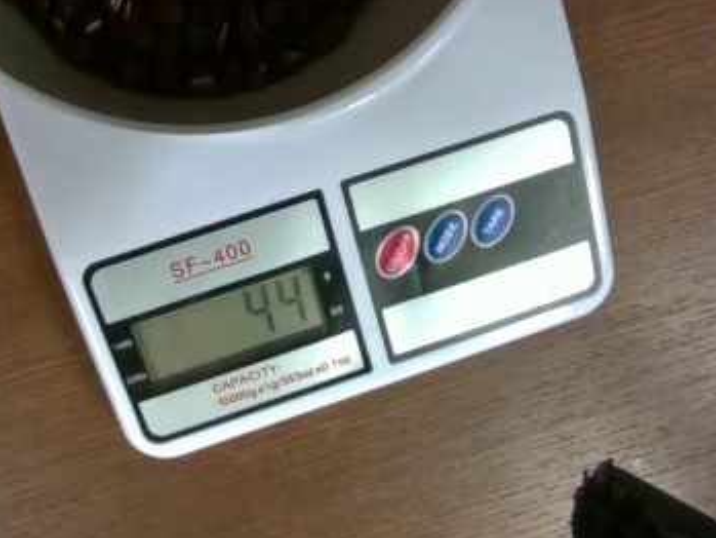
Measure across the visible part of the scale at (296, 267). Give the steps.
Real size ≈ 15.2 cm
Opposite edges: (61, 272), (583, 94)
Apparent size = √((583 − 61)² + (272 − 94)²) = 552 px
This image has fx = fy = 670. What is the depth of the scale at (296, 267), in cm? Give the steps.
Distance from the camera = focal length × real size / apparent size = 670 × 15.2 / 552 = 18.4 cm
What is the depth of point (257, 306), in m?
0.19
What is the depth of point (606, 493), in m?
0.09
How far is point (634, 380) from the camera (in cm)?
22.0
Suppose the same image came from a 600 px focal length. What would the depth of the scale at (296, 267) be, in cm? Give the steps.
Distance from the camera = focal length × real size / apparent size = 600 × 15.2 / 552 = 16.5 cm
